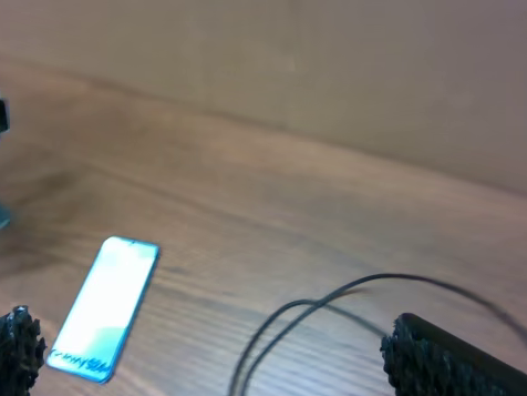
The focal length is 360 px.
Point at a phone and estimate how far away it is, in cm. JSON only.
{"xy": [88, 345], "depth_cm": 38.6}
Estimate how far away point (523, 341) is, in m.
0.344
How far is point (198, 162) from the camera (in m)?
0.520
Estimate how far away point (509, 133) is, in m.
0.386
